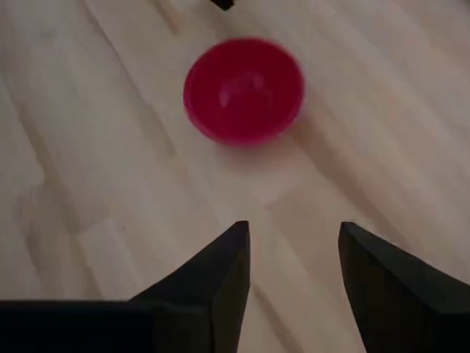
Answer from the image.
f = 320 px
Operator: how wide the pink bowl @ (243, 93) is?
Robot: roughly 118 mm
